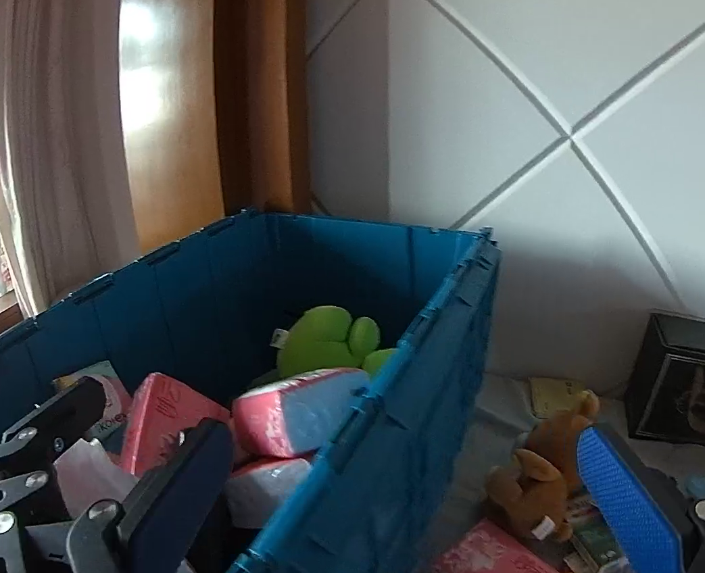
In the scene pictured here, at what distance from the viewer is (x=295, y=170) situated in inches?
26.74

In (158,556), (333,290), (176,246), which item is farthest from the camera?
(333,290)

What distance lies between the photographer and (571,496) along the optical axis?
0.433m

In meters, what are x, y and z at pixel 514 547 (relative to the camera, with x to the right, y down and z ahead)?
(0.169, 0.285, 0.361)

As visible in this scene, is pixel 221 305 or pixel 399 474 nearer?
pixel 399 474

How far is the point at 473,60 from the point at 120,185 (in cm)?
110.1

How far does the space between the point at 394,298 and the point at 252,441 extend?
0.358 meters

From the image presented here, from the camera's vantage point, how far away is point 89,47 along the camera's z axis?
100.4 centimetres

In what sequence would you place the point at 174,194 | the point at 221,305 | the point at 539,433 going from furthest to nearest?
the point at 174,194 > the point at 221,305 > the point at 539,433

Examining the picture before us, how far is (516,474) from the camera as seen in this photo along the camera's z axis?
0.403 meters

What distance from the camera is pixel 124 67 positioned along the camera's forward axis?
2.292 ft

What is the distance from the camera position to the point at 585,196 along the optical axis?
0.561m

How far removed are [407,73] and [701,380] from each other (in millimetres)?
673

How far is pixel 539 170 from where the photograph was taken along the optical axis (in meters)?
0.583

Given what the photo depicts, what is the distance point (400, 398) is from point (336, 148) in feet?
1.912

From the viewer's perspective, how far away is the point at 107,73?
1013 mm

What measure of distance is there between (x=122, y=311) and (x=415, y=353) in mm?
381

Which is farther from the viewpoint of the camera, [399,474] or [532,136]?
[532,136]

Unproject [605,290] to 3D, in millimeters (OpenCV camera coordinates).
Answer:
(417, 3, 595)

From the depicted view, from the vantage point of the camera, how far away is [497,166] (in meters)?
0.612

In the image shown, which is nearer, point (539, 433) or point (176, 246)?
point (539, 433)

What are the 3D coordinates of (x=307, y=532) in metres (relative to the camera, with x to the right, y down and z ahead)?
(-0.023, 0.109, 0.161)

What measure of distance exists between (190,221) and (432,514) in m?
0.661
